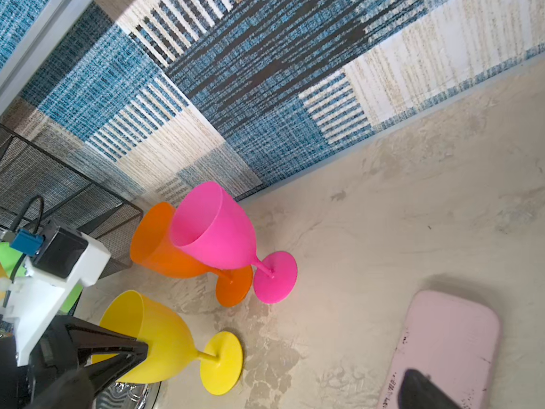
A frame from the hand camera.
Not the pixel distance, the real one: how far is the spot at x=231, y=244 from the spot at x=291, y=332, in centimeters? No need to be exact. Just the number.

14

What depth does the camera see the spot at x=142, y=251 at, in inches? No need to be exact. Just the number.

16

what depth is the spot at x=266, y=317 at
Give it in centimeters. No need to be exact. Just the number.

44

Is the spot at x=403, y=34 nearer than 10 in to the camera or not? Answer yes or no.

no

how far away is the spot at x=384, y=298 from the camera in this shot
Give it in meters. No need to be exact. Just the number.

0.37

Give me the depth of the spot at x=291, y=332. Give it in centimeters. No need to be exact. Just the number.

41

